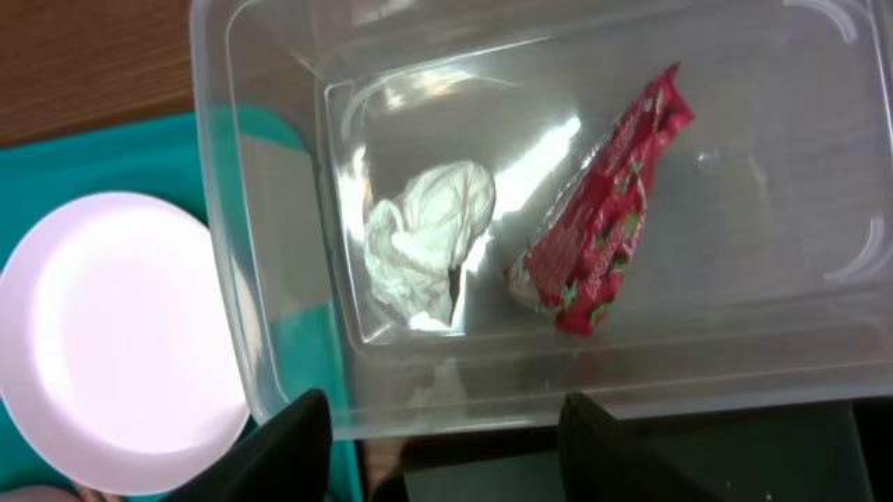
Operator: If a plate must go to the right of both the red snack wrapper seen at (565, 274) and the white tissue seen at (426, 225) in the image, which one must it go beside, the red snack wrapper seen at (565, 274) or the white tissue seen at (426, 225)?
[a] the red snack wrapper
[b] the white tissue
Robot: a
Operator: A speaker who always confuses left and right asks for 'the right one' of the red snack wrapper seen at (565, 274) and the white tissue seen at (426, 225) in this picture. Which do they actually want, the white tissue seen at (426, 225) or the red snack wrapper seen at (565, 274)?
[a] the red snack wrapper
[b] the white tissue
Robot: b
